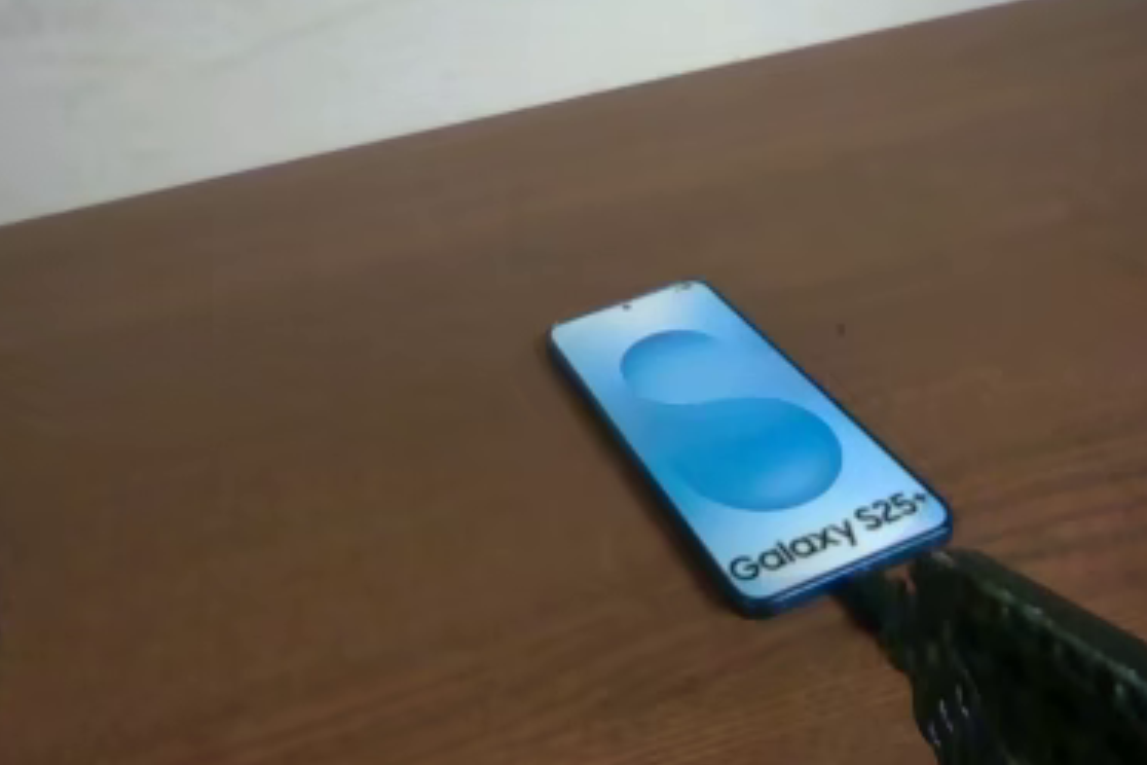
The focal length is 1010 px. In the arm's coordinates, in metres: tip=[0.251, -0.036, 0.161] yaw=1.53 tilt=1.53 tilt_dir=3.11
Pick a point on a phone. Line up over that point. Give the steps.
Phone: pixel (806, 510)
Going straight down, the gripper lands: below the image
Error right in the image ≈ 0.083 m
Error up in the image ≈ 0.169 m
Image right, in the arm's axes = (cos(yaw), sin(yaw)) = (cos(1.53), sin(1.53)) = (0.041, 0.999)
Image up, in the arm's axes = (-sin(yaw), cos(yaw)) = (-0.999, 0.041)
Move = error right * image right + error up * image up = 0.083 * (0.041, 0.999) + 0.169 * (-0.999, 0.041) = (-0.165, 0.090) m
Goal = tip + move = (0.251, -0.036) + (-0.165, 0.090) = (0.086, 0.054) m
Length of the move = sqrt((-0.165)^2 + 0.090^2) = 0.188 m
Already lined up (within 0.02 m)? 0.188 >= 0.02, so no
